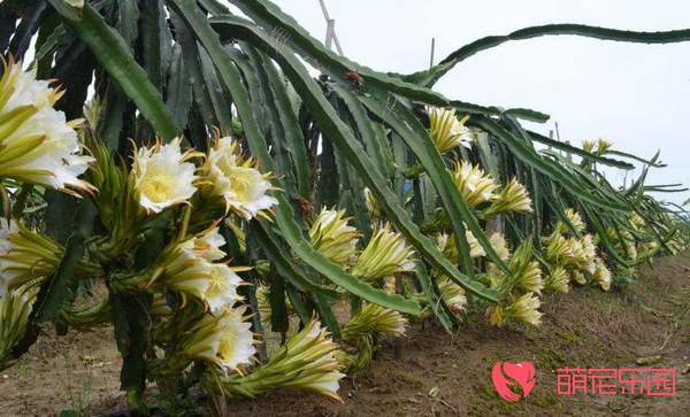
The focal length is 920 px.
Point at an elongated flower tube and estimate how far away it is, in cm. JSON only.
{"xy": [294, 368], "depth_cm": 207.3}
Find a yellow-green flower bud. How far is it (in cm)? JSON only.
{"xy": [384, 255], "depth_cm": 240.9}
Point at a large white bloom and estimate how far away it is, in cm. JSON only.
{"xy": [199, 271], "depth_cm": 168.1}
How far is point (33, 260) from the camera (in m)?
1.791
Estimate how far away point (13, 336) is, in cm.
188.3
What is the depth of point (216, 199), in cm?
174.3
